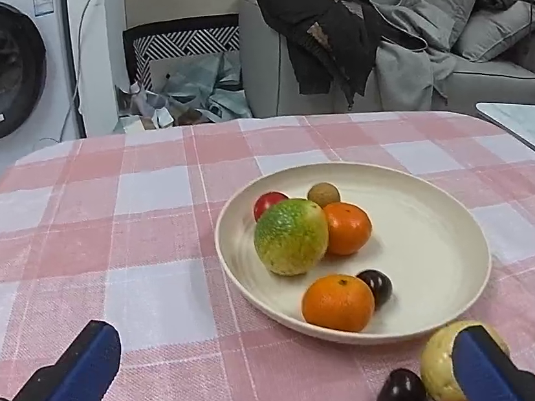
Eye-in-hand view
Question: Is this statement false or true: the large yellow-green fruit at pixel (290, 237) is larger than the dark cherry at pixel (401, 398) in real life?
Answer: true

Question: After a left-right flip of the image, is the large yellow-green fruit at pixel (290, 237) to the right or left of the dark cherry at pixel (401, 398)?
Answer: right

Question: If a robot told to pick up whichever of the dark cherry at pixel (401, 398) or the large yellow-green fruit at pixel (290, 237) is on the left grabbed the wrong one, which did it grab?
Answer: the dark cherry

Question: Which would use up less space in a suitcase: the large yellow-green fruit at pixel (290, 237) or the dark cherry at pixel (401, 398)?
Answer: the dark cherry

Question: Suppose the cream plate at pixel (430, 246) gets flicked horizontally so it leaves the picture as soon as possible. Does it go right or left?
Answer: right

